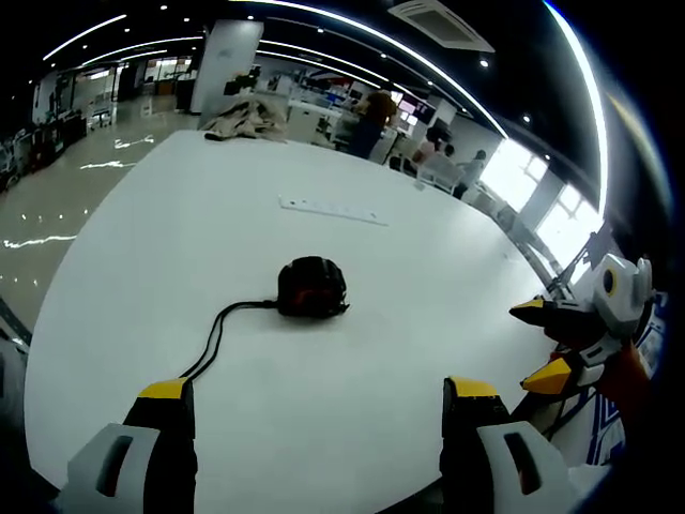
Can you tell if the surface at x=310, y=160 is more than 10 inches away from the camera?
yes
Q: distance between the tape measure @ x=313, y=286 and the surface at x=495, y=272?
Around 32.7 inches.
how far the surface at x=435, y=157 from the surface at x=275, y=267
Roughly 121.8 inches.
